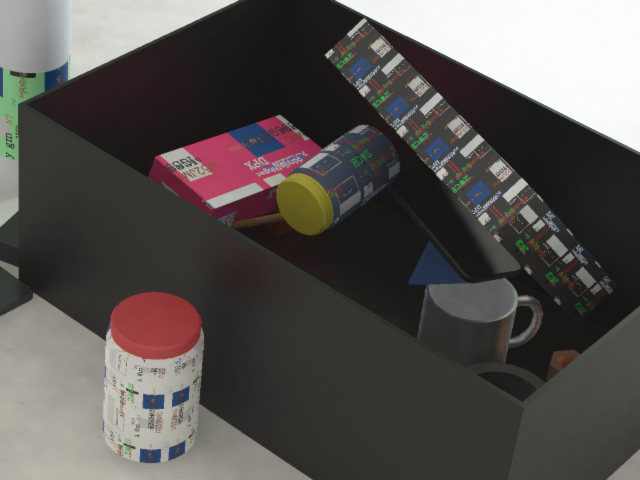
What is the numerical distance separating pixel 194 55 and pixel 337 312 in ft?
1.54

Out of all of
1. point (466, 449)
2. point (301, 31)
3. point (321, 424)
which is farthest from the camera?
point (301, 31)

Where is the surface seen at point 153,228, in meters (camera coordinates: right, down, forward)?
(-0.155, -0.011, 1.655)

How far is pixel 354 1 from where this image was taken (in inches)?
94.48

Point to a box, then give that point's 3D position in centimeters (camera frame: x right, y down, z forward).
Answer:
(235, 169), at (-8.7, -7.3, 183.5)

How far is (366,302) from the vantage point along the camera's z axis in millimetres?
1871

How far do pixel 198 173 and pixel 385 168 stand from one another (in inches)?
8.13

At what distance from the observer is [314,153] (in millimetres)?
1913

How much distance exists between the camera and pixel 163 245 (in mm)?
1656

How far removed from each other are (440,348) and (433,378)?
0.26 meters

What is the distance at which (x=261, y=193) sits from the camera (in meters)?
1.82

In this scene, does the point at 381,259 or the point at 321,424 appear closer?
the point at 321,424

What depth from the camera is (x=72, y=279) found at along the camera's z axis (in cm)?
177.7

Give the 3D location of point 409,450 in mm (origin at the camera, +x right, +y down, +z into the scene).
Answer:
(78, 183, 1546)

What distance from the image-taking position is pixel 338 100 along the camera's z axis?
1997 millimetres

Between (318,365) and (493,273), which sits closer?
(318,365)

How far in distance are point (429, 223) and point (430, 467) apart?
0.29 meters

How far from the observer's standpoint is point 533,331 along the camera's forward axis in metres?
1.80
